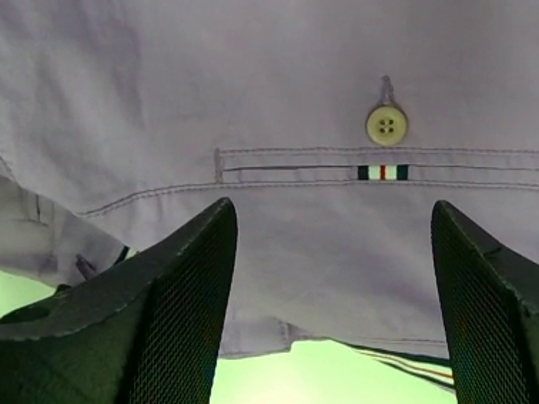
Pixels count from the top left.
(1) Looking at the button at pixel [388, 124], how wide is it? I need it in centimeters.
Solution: roughly 1.5 centimeters
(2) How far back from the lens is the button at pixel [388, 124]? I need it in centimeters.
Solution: roughly 21.3 centimeters
